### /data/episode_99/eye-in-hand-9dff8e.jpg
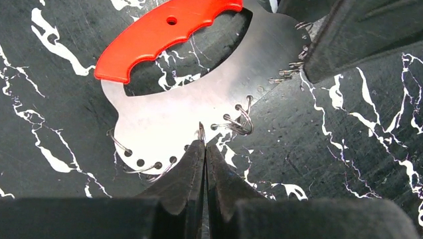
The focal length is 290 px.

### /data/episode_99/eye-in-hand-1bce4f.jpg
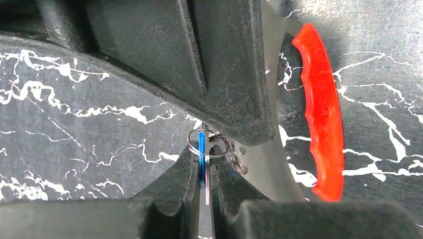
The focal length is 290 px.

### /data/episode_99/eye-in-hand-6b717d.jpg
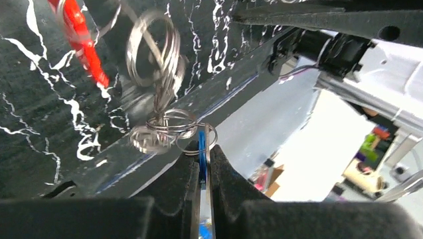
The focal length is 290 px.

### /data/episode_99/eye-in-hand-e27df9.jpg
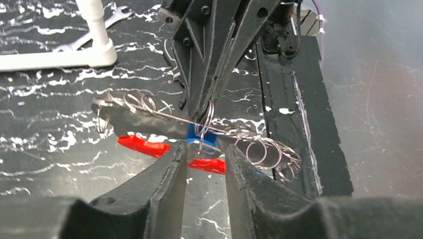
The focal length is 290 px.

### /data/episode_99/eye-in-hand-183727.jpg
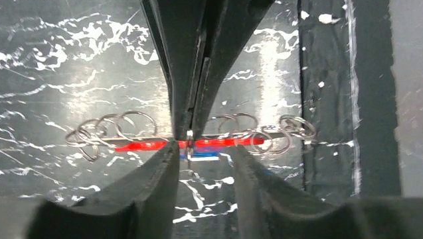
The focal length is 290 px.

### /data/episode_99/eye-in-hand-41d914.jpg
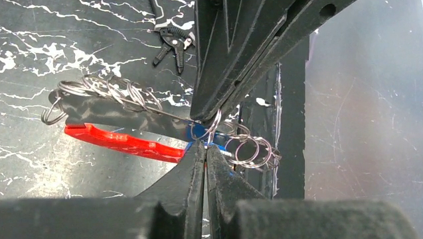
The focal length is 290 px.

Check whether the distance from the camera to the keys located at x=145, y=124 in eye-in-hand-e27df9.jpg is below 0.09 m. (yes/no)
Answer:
no
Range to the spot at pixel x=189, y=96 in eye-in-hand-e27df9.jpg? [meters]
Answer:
0.196
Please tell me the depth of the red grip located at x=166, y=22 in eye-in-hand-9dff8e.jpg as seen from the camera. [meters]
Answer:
0.179
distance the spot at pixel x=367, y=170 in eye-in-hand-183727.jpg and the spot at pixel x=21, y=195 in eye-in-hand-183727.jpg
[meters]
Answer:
0.434
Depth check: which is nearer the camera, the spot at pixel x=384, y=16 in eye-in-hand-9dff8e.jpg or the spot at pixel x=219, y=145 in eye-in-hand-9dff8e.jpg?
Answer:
spot at pixel x=384, y=16 in eye-in-hand-9dff8e.jpg
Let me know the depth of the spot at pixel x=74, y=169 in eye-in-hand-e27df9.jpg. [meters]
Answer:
0.429
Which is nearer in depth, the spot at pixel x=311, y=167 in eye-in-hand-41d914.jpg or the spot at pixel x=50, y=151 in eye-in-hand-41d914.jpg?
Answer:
spot at pixel x=50, y=151 in eye-in-hand-41d914.jpg
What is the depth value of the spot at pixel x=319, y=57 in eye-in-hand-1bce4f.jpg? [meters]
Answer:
0.187
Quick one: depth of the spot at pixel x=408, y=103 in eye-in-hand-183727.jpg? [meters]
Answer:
0.366
